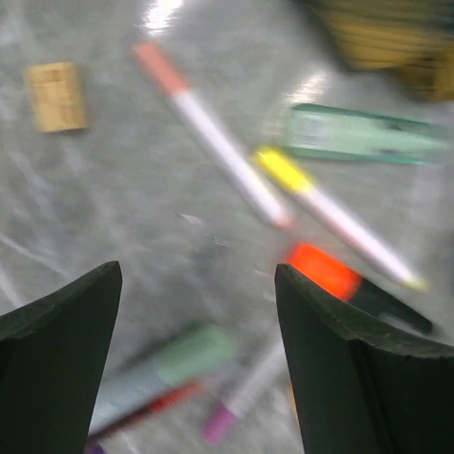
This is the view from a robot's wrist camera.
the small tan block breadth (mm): 26
